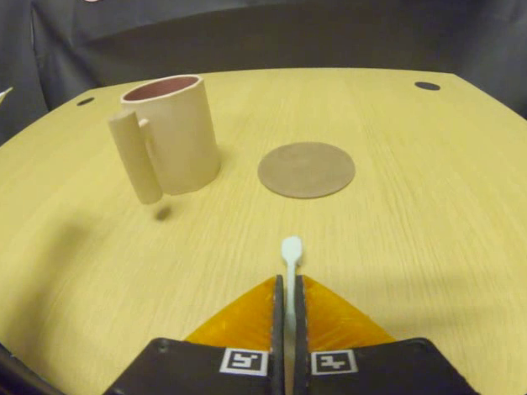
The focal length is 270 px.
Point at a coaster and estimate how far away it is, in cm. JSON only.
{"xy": [306, 168], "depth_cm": 26.6}
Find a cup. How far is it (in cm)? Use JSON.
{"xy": [169, 134], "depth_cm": 20.0}
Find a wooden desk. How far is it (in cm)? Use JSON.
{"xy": [467, 202], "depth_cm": 20.4}
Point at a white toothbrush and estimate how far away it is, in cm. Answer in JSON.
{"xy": [289, 256], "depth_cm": 16.4}
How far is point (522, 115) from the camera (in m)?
0.559
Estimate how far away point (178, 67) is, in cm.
67.0
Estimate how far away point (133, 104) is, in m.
0.181
